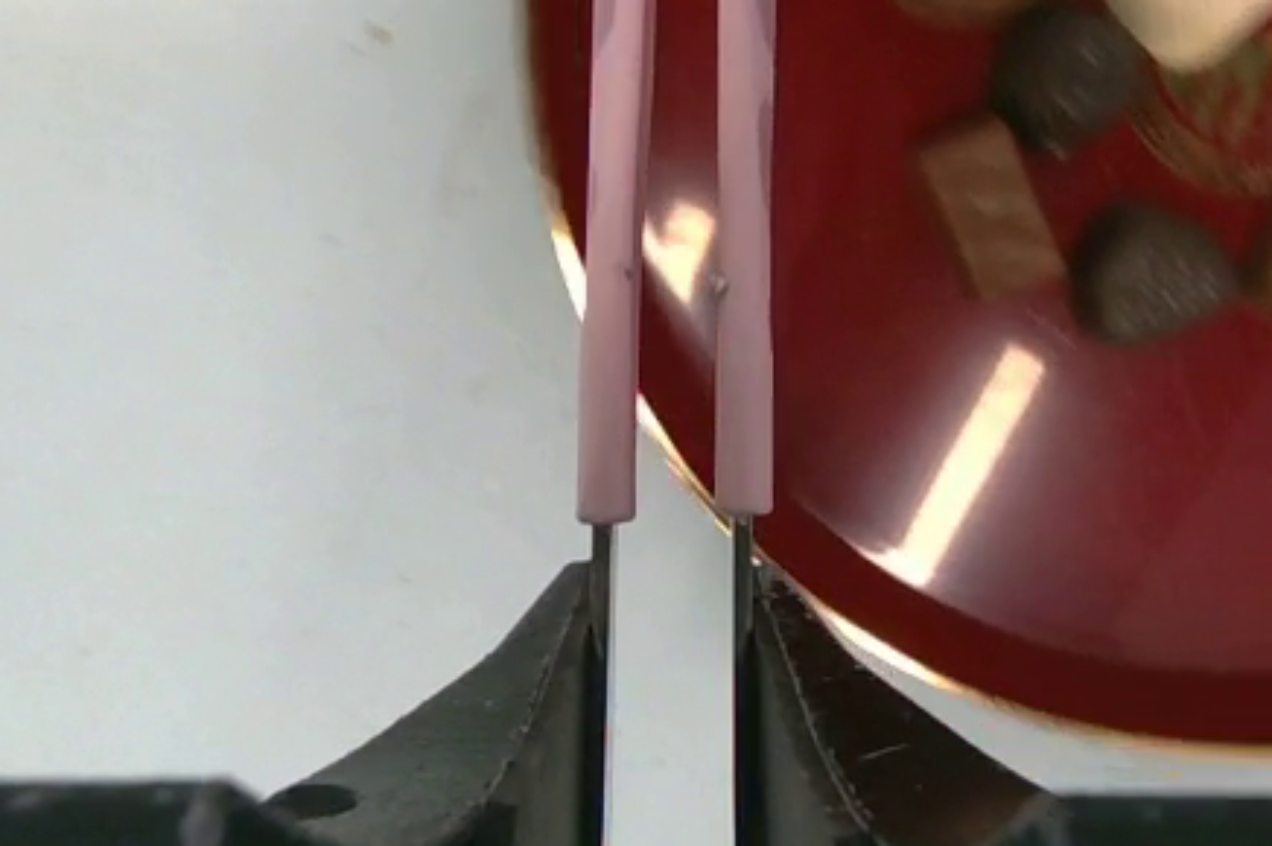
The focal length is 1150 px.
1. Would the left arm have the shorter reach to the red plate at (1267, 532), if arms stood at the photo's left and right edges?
no
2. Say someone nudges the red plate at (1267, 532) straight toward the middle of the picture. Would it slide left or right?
left
